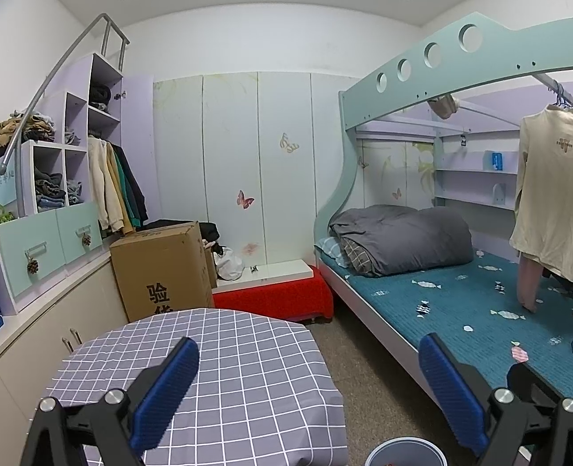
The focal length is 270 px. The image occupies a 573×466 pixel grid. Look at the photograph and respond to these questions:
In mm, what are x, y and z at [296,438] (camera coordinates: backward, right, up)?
(-275, 8, -260)

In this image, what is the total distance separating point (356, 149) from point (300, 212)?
0.660m

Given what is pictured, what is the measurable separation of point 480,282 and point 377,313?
26.70 inches

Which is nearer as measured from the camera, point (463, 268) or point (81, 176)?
point (81, 176)

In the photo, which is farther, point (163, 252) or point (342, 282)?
point (342, 282)

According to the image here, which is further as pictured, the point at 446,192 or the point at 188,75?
the point at 446,192

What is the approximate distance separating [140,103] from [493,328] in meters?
2.408

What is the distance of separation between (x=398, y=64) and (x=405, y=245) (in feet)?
3.340

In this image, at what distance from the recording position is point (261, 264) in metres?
2.049

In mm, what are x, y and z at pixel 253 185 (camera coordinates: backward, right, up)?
(-1940, -241, 344)

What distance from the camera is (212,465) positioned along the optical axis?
233mm

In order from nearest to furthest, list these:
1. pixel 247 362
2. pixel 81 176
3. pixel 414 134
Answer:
pixel 247 362 < pixel 81 176 < pixel 414 134

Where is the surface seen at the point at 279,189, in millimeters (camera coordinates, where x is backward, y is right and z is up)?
(-1978, -50, 315)

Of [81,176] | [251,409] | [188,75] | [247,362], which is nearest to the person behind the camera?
[251,409]

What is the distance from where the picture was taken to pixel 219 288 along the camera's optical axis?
1697mm

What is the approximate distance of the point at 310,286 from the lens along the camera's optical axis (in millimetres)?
1758

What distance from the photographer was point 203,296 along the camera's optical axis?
1.302m

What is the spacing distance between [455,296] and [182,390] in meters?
1.370

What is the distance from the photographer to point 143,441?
2.35 inches

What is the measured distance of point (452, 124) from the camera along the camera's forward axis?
1726 mm

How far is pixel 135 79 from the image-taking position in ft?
5.028

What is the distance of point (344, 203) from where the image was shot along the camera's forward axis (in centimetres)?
207.4

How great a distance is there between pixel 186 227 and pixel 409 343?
1.157m
